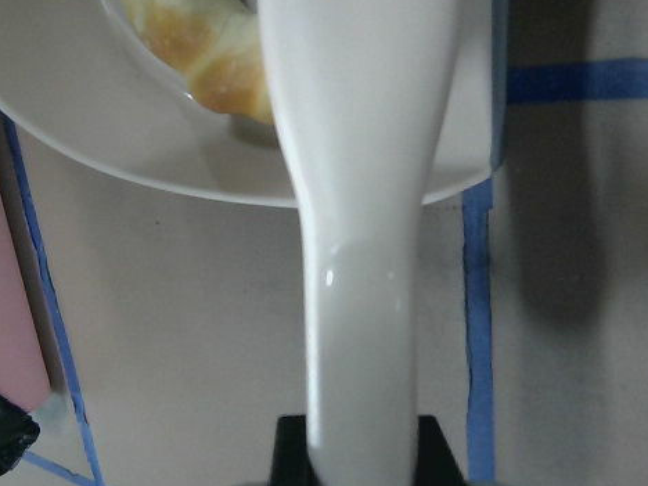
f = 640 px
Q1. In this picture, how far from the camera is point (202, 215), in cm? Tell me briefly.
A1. Relative to the camera, point (202, 215) sits at a depth of 26.9 centimetres.

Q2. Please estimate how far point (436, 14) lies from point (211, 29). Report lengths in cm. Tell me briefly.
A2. Measured point to point, point (436, 14) and point (211, 29) are 9.2 centimetres apart.

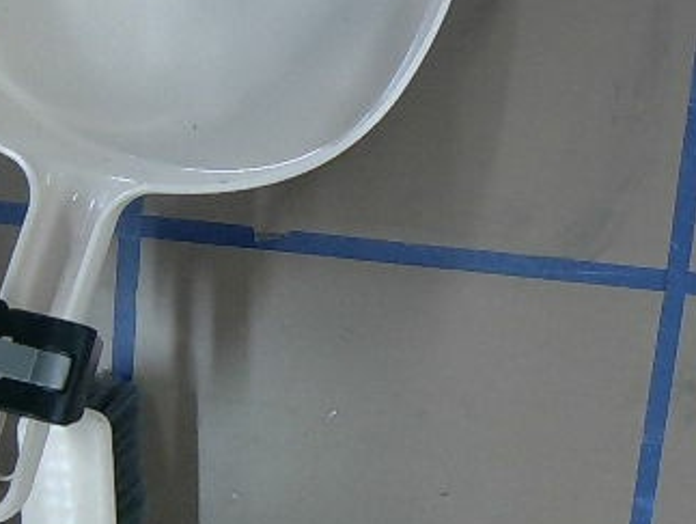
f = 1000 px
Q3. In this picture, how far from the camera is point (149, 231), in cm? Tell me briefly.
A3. Relative to the camera, point (149, 231) sits at a depth of 45.9 centimetres.

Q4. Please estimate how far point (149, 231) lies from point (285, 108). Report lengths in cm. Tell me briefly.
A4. Measured point to point, point (149, 231) and point (285, 108) are 8.2 centimetres apart.

